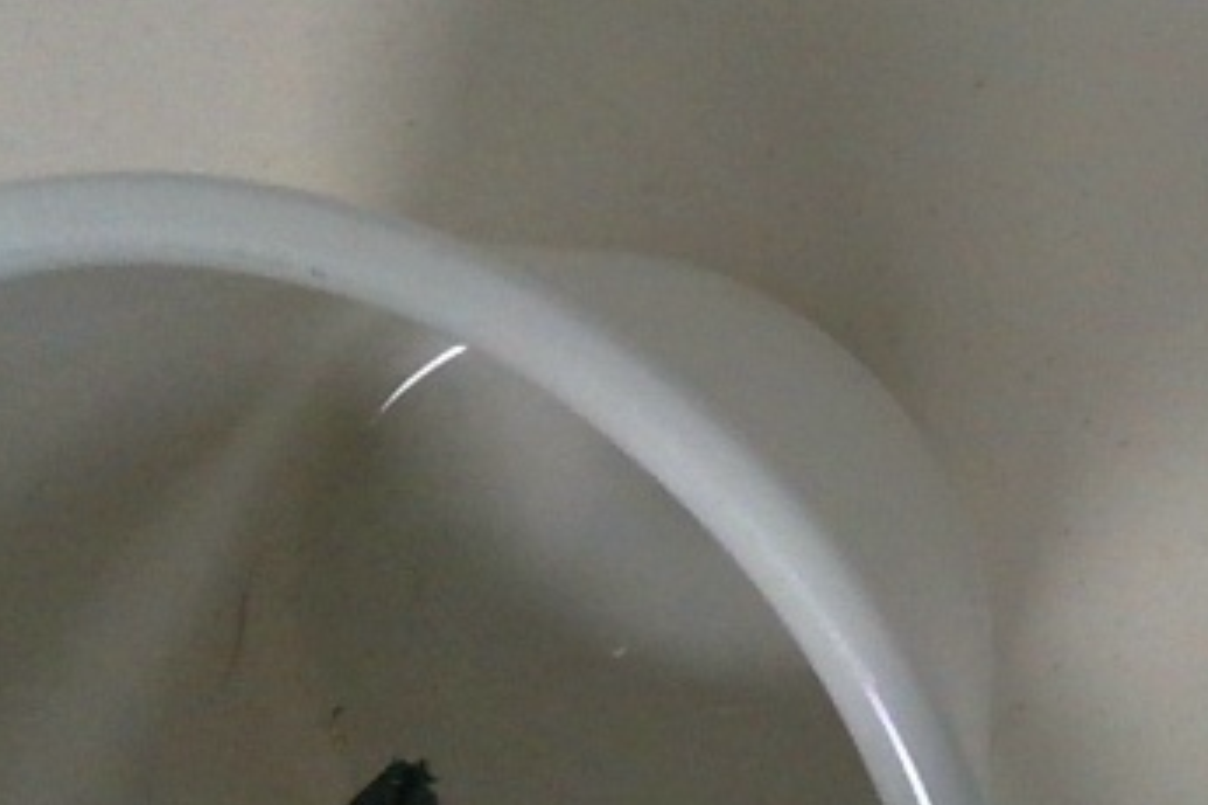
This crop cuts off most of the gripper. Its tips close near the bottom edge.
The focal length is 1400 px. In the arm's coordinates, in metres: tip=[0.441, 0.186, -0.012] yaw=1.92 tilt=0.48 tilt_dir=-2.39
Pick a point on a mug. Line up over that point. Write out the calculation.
Mug: at (786, 481)
Where the gripper would land: (923, 614)
Offset right in the picture ≈ -0.002 m
Offset up in the picture ≈ 0.023 m
Picture right, in the arm's axes = (cos(yaw), sin(yaw)) = (cos(1.92), sin(1.92)) = (-0.342, 0.940)
Picture up, in the arm's axes = (-sin(yaw), cos(yaw)) = (-0.940, -0.342)
Move = offset right · picture right + offset up · picture up = -0.002 · (-0.342, 0.940) + 0.023 · (-0.940, -0.342) = (-0.021, -0.010) m
New position = tip + move = (0.441, 0.186) + (-0.021, -0.010) = (0.420, 0.176) m
Length of the move = √((-0.021)² + (-0.010)²) = 0.023 m
Already lined up (within 0.02 m)? 0.023 ≥ 0.02, so no
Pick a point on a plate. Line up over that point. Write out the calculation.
Plate: at (646, 621)
Where the gripper would land: (923, 614)
Offset right in the picture ≈ -0.030 m
Offset up in the picture ≈ -0.002 m
Picture right, in the arm's axes = (cos(yaw), sin(yaw)) = (cos(1.92), sin(1.92)) = (-0.342, 0.940)
Picture up, in the arm's axes = (-sin(yaw), cos(yaw)) = (-0.940, -0.342)
Move = offset right · picture right + offset up · picture up = -0.030 · (-0.342, 0.940) + (-0.002) · (-0.940, -0.342) = (0.012, -0.028) m
New position = tip + move = (0.441, 0.186) + (0.012, -0.028) = (0.453, 0.158) m
Length of the move = √(0.012² + (-0.028)²) = 0.030 m
Already lined up (within 0.02 m)? 0.030 ≥ 0.02, so no
